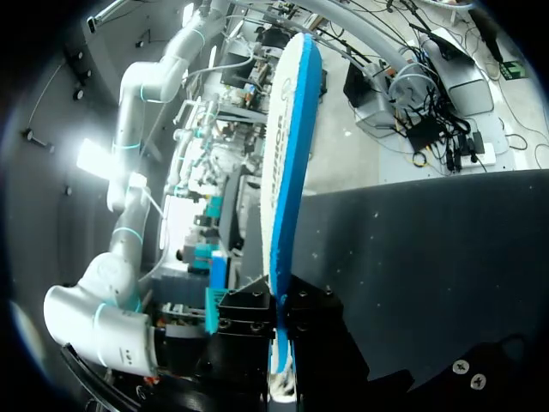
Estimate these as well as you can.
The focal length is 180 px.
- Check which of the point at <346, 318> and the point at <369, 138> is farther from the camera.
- the point at <369, 138>
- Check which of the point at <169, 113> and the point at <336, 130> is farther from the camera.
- the point at <169, 113>
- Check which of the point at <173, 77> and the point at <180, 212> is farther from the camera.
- the point at <180, 212>
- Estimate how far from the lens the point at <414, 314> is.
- about 12.3 cm
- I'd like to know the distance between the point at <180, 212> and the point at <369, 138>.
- about 433.3 cm
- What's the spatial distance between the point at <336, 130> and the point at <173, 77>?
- about 143.4 cm
